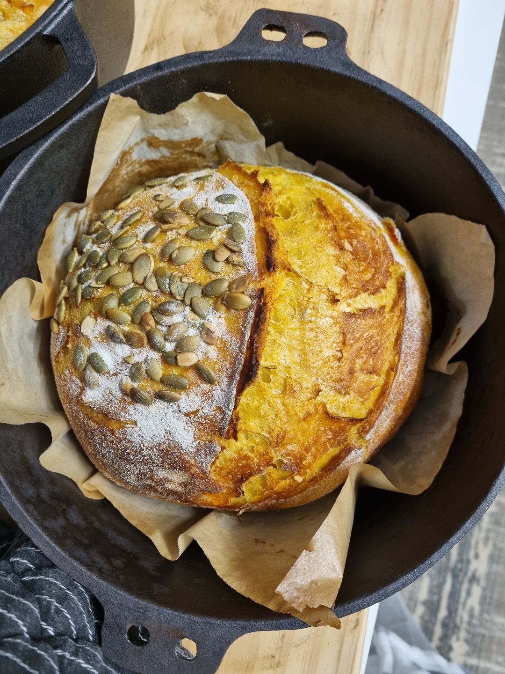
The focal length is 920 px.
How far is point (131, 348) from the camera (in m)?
0.495
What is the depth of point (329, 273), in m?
0.498
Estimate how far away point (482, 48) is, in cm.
64.9
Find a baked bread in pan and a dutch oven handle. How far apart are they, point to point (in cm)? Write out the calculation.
Baked bread in pan: at (237, 337), depth ≈ 48.4 cm
Dutch oven handle: at (293, 39), depth ≈ 50.1 cm
Difference across the image ≈ 16.4 cm
Depth difference = 50.1 - 48.4 = 1.7 cm
Straight-line distance = √(difference across the image² + depth difference²) = √(16.4² + 1.7²) = 16.5 cm
